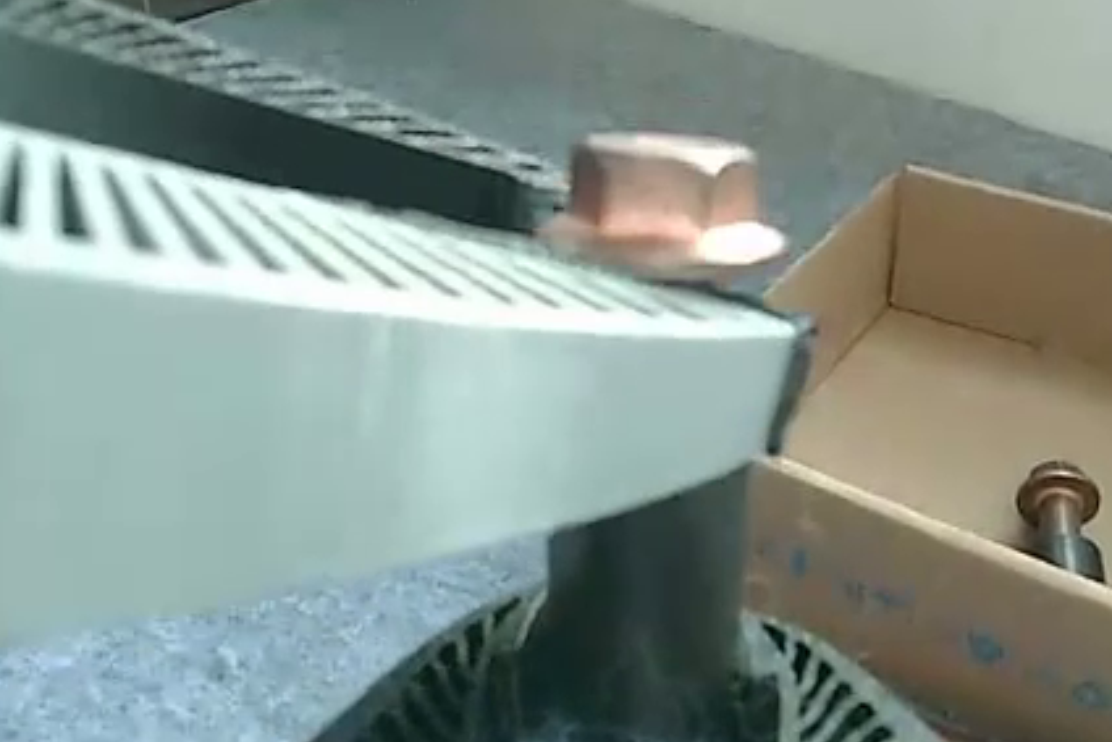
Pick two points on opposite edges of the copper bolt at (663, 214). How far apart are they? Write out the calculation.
Physical size: about 1.2 cm
Endpoints: (659, 276), (670, 135)
Apparent size = sqrt((670 - 659)^2 + (276 - 135)^2) = 141 px
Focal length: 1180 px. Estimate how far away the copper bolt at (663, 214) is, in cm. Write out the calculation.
Depth = focal length * physical size / apparent size = 1180 * 1.2 / 141 = 10.0 cm
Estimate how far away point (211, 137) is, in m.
0.104
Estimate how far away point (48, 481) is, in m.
0.049
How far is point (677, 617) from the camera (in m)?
0.104
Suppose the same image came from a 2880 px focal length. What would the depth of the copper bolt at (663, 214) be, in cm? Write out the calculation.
Depth = focal length * physical size / apparent size = 2880 * 1.2 / 141 = 24.5 cm
